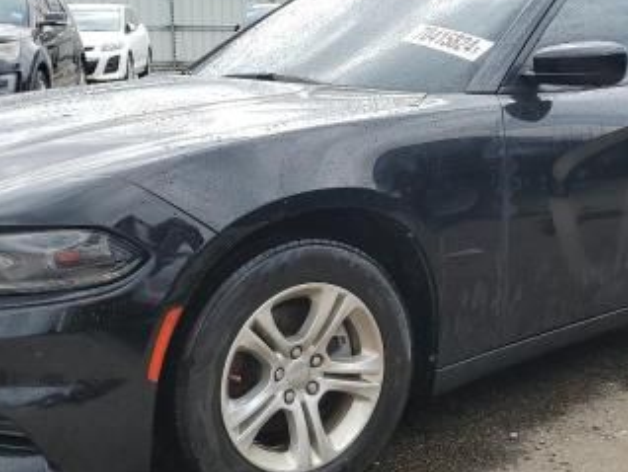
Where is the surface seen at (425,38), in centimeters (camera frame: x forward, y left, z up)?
(349, -37, 65)

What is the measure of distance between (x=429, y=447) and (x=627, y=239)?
99 cm

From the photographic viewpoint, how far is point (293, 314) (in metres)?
2.84

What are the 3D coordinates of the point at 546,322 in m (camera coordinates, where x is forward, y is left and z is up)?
(3.41, -0.76, -0.28)

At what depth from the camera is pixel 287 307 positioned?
9.28ft

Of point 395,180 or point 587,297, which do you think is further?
point 587,297

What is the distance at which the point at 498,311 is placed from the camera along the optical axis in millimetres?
3235

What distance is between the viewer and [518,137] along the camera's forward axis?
10.6 feet

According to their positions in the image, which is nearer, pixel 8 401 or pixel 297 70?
pixel 8 401

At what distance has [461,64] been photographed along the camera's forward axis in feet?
10.9

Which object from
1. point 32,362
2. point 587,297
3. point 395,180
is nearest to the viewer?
point 32,362

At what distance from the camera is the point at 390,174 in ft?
9.56

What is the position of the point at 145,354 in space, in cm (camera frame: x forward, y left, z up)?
(251, 40, -28)

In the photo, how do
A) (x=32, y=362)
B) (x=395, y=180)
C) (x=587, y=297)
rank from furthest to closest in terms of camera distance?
(x=587, y=297) > (x=395, y=180) > (x=32, y=362)

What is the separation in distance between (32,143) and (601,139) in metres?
1.79

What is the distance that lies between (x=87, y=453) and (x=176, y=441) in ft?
0.82

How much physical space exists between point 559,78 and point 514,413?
3.85 feet

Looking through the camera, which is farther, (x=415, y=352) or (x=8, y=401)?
(x=415, y=352)

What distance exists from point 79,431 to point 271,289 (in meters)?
0.58

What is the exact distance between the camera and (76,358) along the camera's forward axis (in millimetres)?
2454

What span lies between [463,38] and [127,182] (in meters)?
1.38

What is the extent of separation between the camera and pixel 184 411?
102 inches

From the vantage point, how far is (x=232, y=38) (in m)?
4.36
